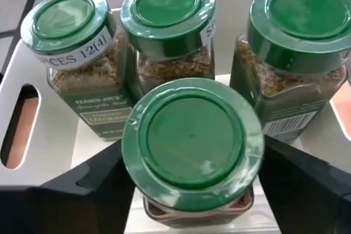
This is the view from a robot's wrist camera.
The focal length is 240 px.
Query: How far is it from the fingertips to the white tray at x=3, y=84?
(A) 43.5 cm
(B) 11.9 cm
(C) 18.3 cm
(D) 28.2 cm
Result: (B) 11.9 cm
